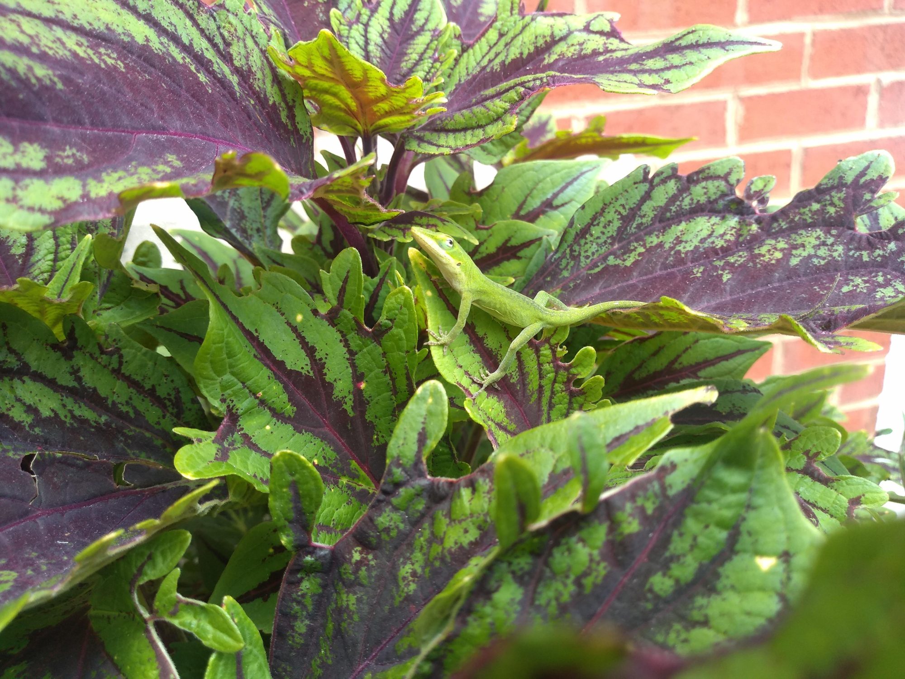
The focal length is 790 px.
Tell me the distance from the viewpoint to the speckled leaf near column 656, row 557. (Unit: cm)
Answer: about 20.7 cm
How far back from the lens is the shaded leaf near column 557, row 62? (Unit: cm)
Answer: about 33.3 cm
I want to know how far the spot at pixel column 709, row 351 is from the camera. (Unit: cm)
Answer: about 38.5 cm
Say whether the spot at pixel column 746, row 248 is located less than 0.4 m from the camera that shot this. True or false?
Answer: true
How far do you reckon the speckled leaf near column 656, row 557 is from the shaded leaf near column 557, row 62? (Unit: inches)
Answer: about 8.4 in
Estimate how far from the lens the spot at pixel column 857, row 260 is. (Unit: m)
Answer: about 0.311 m
